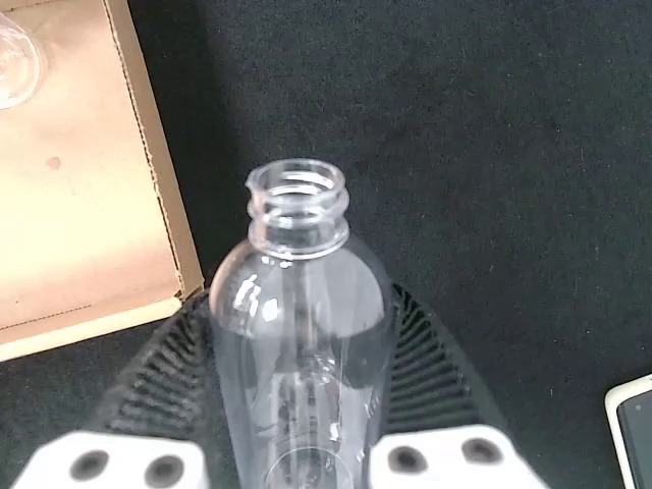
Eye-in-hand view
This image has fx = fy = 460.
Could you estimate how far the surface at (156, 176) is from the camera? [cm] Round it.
around 18 centimeters

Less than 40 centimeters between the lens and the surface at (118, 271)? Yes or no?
yes

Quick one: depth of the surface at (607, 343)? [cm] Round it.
around 24 centimeters

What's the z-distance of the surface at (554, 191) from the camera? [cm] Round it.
around 23 centimeters

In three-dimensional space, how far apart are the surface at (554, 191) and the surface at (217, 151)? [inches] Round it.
around 7 inches

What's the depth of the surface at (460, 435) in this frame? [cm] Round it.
around 8 centimeters

